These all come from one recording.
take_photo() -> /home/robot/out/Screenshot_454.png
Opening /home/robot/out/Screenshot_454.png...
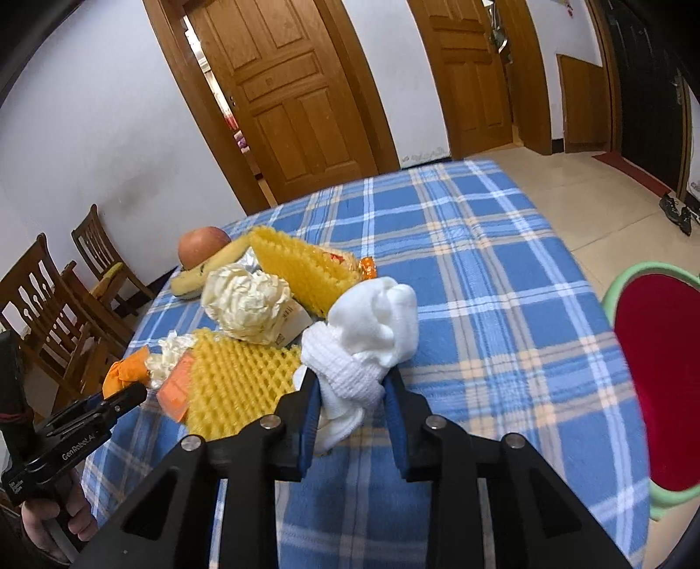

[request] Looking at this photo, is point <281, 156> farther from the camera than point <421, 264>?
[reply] yep
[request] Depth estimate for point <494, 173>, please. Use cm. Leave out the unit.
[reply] 28.6
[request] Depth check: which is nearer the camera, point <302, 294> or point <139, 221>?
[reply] point <302, 294>
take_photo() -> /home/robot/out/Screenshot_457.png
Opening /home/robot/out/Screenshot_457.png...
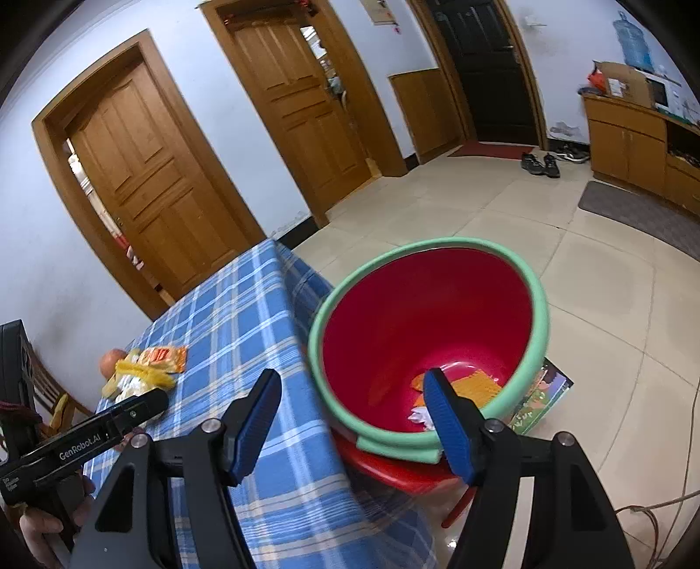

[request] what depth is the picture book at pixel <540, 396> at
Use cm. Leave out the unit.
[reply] 34.8
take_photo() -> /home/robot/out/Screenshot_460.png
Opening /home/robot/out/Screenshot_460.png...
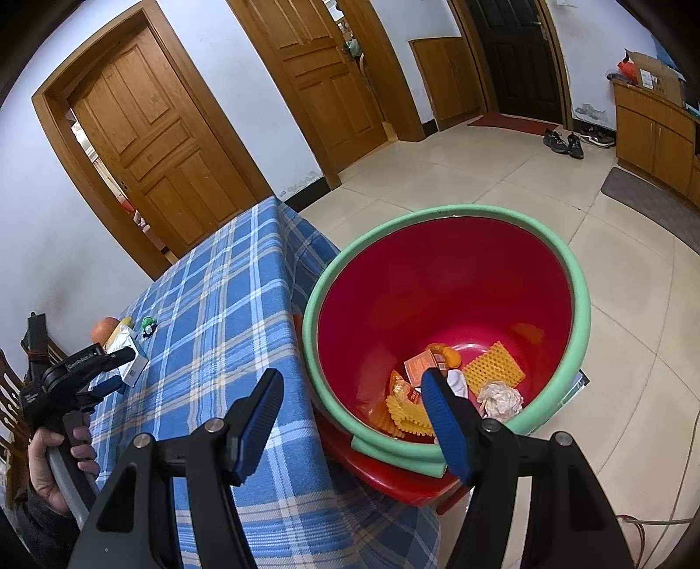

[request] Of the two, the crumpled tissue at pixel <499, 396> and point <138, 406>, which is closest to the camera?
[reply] point <138, 406>
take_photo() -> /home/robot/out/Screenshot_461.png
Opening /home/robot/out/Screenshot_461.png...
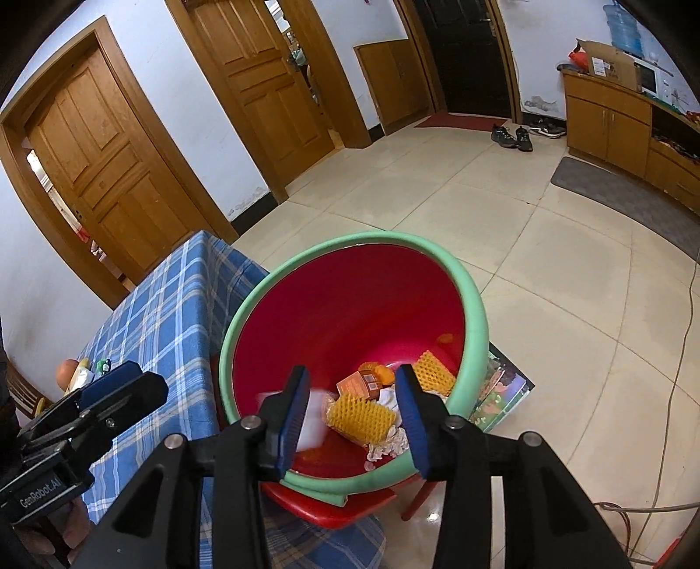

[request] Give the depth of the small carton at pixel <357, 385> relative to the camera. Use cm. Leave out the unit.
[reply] 38.8
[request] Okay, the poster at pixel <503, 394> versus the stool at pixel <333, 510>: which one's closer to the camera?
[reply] stool
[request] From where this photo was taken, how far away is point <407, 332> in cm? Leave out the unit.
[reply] 39.1
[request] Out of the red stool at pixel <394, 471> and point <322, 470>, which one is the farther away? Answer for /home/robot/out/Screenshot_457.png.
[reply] red stool at pixel <394, 471>
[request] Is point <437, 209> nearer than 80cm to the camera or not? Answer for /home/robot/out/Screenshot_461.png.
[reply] nope
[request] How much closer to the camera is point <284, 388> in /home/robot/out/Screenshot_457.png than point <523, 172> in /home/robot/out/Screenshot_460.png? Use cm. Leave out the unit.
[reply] 91.1
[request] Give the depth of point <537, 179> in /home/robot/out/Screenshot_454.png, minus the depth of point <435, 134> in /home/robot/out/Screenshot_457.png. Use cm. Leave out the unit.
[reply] -87.3
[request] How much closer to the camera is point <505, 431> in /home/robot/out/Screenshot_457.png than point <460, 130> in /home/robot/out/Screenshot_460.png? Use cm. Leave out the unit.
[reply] 173.6
